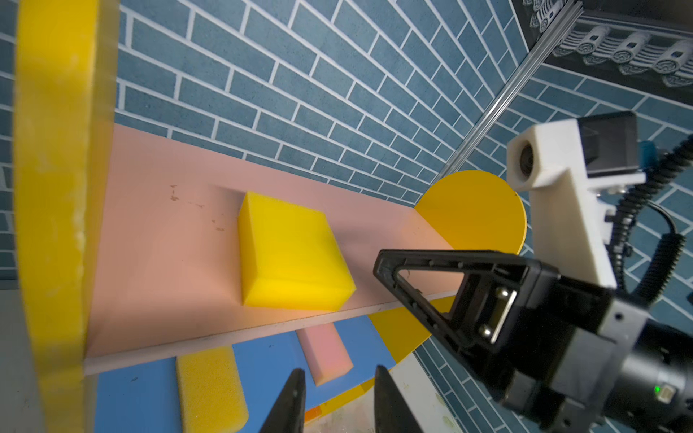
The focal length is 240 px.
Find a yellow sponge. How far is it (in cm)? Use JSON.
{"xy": [294, 271], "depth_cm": 15.1}
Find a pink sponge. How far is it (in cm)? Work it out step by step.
Location: (326, 354)
Endpoints: (306, 358), (342, 344)
Apparent size = sqrt((342 - 306)^2 + (358 - 344)^2) = 39 px
Real size: about 7.4 cm
Distance from the camera = focal length * real size / apparent size = 240 * 7.4 / 39 = 45.5 cm
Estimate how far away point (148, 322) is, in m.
0.113
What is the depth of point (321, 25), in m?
0.408
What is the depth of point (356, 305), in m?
0.198
